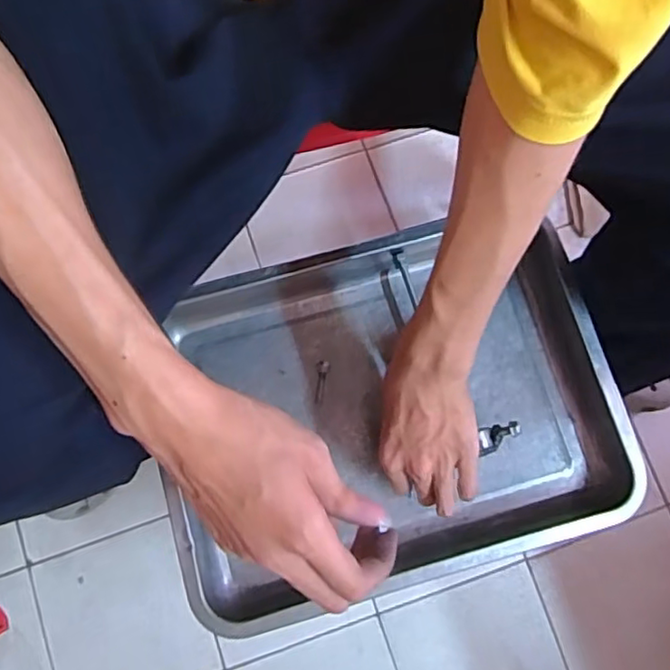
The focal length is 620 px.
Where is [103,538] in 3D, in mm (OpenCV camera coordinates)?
(-296, 260, 788)

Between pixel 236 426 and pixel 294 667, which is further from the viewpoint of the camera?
pixel 294 667

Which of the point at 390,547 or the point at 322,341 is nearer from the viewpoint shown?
the point at 390,547

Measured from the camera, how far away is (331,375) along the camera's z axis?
57.3 cm

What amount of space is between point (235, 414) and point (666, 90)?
1.060 feet

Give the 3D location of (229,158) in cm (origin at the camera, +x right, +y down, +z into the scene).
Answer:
(-6.5, -10.9, 37.9)

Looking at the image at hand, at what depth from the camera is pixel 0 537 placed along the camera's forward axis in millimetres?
798

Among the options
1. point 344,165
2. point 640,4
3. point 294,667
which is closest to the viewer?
point 640,4

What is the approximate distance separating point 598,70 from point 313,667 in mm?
748

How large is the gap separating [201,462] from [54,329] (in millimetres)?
96

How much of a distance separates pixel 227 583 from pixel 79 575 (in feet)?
1.18

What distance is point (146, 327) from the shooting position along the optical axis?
0.30m

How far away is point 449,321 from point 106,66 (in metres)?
0.26

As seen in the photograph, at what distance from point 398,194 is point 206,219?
0.56 metres

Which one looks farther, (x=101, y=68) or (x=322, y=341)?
(x=322, y=341)

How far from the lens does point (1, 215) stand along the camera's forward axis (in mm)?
276

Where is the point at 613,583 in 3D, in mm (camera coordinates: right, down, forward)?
(360, 321, 796)

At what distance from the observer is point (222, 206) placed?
381mm

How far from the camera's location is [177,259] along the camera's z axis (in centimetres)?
36.8

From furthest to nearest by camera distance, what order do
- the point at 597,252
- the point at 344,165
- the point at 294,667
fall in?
the point at 344,165 > the point at 294,667 > the point at 597,252

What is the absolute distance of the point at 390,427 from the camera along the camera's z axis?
1.554 feet

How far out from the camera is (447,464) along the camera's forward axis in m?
0.47

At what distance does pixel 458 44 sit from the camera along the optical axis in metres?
0.38
